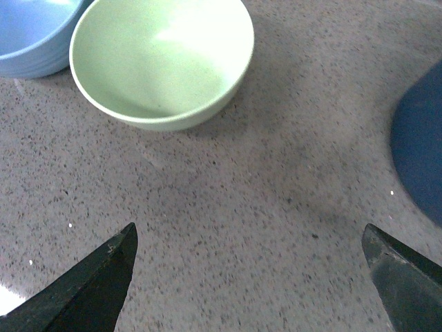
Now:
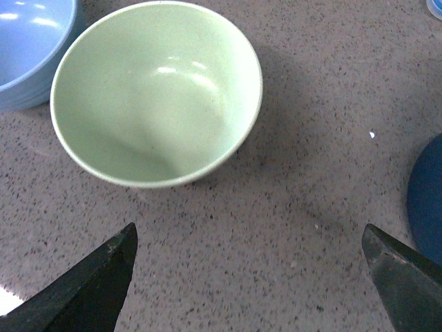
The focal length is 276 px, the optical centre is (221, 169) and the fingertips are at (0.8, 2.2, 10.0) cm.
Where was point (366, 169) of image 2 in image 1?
[352, 116]
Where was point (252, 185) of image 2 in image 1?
[249, 134]
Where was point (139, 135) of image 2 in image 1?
[146, 96]
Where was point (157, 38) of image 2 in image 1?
[159, 8]
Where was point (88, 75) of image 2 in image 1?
[100, 40]
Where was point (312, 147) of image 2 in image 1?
[303, 99]
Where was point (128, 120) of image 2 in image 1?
[136, 83]
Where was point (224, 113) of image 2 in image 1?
[221, 72]
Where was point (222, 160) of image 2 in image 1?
[217, 102]
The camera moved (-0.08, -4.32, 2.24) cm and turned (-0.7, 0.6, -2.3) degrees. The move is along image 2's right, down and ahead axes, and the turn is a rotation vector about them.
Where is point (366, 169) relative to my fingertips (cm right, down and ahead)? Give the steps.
Match in image 1: (352, 116)
Lens distortion: small
Corrected for the turn = (352, 116) rotated by (0.7, -0.6, 2.3) degrees = (351, 118)
Parallax in y = 118 - 169 = -51 px
Pixels from centre = 118 - 169 = -51 px
Depth = (focal length * move down - pixels from centre * move ahead) / parallax = (276 * (-4.32) - (-51) * 2.24) / (-51) = (-1192.32 - (-114.24)) / (-51) = -1078.08 / (-51) = 21.1 cm
Right of the camera = (x - centre x) * depth / focal length = (366 - 221) * 21.1 / 276 = 11.1 cm
Down from the camera = (y - centre y) * depth / focal length = (169 - 169) * 21.1 / 276 = 0.0 cm
Offset = (right, down, depth) - fingertips = (11.1, 0.0, 21.1) - (0.8, 2.2, 10.0) = (10.3, -2.2, 11.1) cm
Is that point where the fingertips would close? no
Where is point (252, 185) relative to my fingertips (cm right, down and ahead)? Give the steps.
Match in image 1: (249, 134)
Lens distortion: small
Corrected for the turn = (249, 134) rotated by (0.7, -0.6, 2.3) degrees = (248, 132)
Parallax in y = 132 - 185 = -53 px
Pixels from centre = 132 - 169 = -37 px
Depth = (focal length * move down - pixels from centre * move ahead) / parallax = (276 * (-4.32) - (-37) * 2.24) / (-53) = (-1192.32 - (-82.88)) / (-53) = -1109.44 / (-53) = 20.9 cm
Right of the camera = (x - centre x) * depth / focal length = (252 - 221) * 20.9 / 276 = 2.3 cm
Down from the camera = (y - centre y) * depth / focal length = (185 - 169) * 20.9 / 276 = 1.2 cm
Offset = (right, down, depth) - fingertips = (2.3, 1.2, 20.9) - (0.8, 2.2, 10.0) = (1.5, -1.0, 10.9) cm
Is that point where the fingertips would close? no
